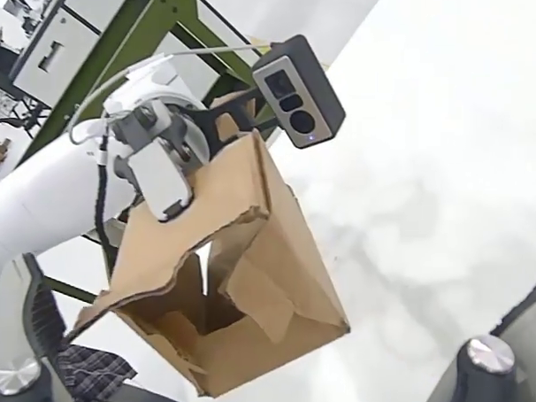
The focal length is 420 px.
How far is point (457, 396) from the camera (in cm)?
7.2
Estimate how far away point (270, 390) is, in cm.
42.1
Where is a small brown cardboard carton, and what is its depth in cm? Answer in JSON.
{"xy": [267, 305], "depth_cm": 18.0}
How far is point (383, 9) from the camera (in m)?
0.533
